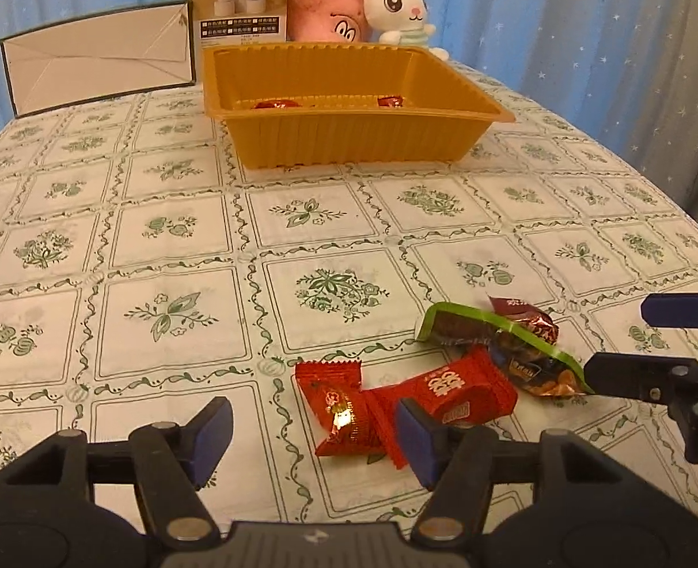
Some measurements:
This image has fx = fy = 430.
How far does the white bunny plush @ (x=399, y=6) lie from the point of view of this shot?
53.7cm or so.
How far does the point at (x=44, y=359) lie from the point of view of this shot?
19.1cm or so.
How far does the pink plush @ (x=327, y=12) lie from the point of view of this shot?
54.6cm or so.
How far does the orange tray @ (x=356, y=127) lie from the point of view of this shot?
33.7cm or so.
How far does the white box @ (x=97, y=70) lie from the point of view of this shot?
45.6cm or so.
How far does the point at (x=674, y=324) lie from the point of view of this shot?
18.5cm or so.
